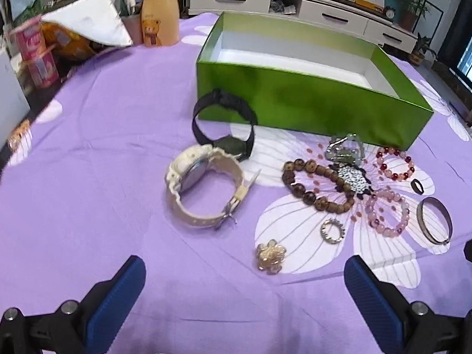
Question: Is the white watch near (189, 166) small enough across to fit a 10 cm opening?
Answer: Yes.

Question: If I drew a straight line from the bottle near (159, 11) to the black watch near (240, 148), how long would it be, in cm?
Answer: Roughly 30.9 cm.

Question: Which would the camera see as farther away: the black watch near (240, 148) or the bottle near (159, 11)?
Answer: The bottle.

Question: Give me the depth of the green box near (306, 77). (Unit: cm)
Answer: Roughly 20.4 cm.

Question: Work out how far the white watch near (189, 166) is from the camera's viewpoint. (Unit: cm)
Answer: Roughly 17.3 cm.

